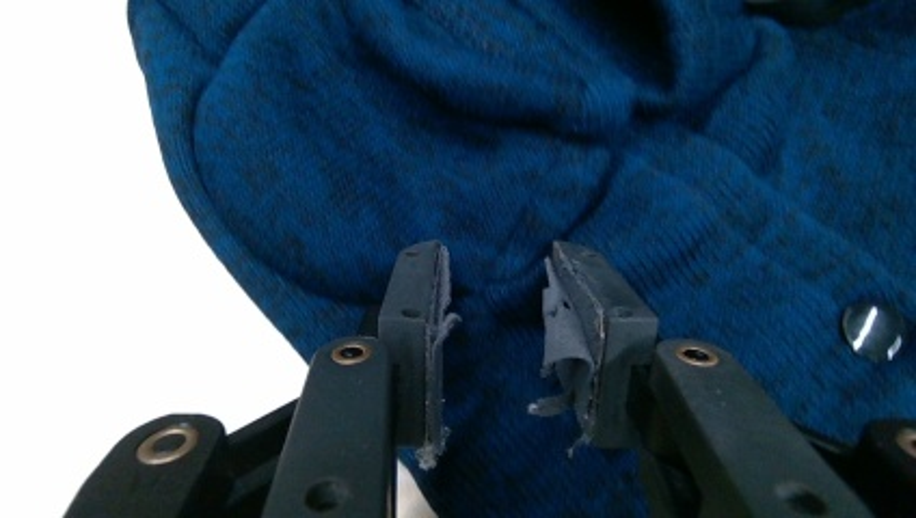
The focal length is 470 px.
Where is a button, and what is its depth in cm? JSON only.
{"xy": [871, 329], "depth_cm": 8.3}
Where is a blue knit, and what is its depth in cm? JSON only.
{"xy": [411, 130], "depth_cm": 10.4}
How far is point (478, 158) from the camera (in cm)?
10.1
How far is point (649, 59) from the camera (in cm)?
10.2
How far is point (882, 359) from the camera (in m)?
0.082
